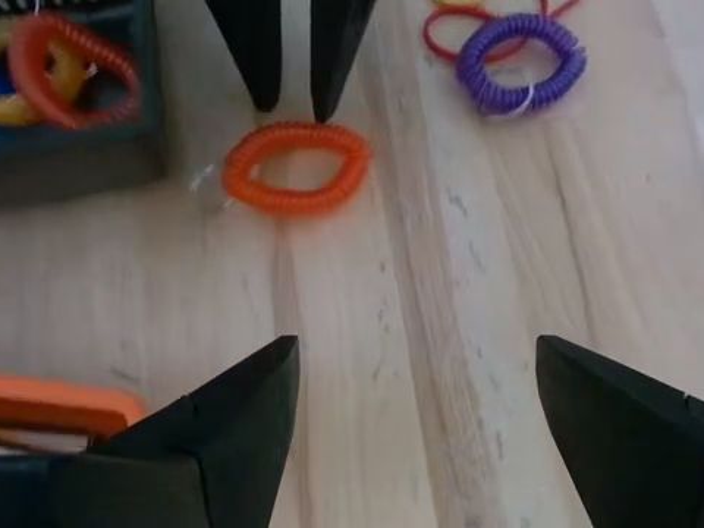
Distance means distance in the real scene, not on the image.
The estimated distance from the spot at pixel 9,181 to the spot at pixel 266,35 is 10.6 centimeters.
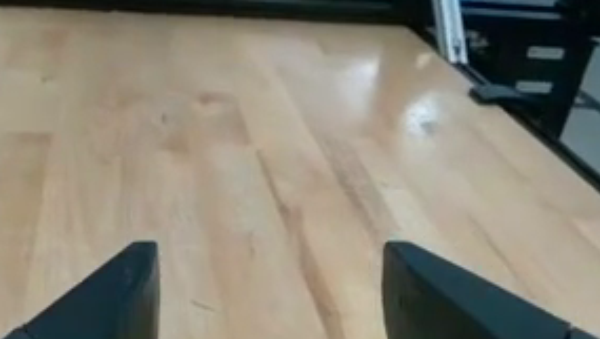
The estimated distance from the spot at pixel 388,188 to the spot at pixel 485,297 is 37.1 centimeters.
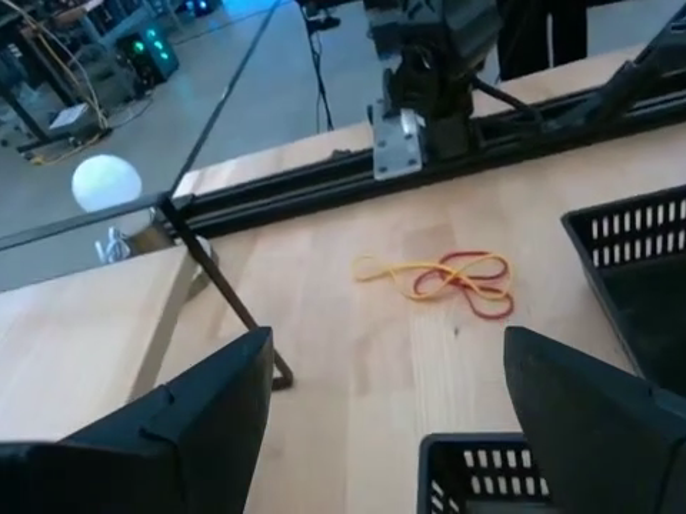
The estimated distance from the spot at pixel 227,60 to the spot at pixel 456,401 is 440.3 centimeters.
